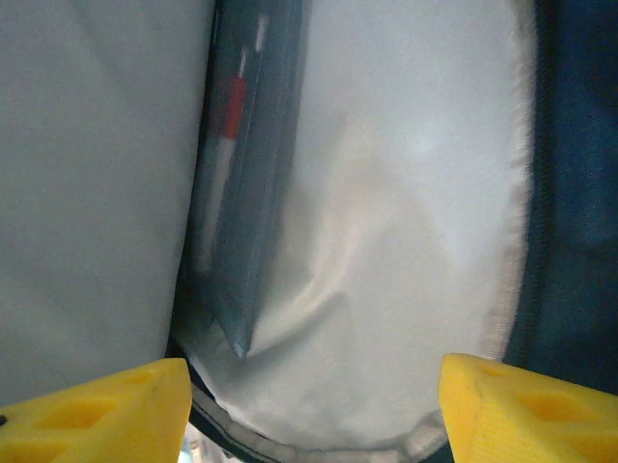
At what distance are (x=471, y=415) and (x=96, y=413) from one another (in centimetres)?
7.4

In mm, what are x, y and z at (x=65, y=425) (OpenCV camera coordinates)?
(-46, 37, 70)

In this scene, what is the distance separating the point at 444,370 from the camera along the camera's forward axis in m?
0.090

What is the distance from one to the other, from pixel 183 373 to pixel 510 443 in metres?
0.070

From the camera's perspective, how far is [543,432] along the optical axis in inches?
2.27

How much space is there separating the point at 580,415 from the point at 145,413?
3.11 inches

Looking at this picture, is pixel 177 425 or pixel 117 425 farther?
pixel 177 425

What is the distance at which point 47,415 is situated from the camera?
6.6cm

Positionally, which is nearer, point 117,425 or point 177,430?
point 117,425

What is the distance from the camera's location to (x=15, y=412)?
0.217ft

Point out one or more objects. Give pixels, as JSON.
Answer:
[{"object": "pencil case", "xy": [241, 193]}]

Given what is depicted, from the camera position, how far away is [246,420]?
193 millimetres

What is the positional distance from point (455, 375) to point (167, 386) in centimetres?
6.4

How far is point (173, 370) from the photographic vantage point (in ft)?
0.278

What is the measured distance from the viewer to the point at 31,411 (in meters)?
0.066

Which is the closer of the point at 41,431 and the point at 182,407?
the point at 41,431

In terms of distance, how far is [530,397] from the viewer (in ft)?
0.233

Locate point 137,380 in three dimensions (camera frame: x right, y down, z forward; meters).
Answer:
(-0.036, 0.031, 0.078)
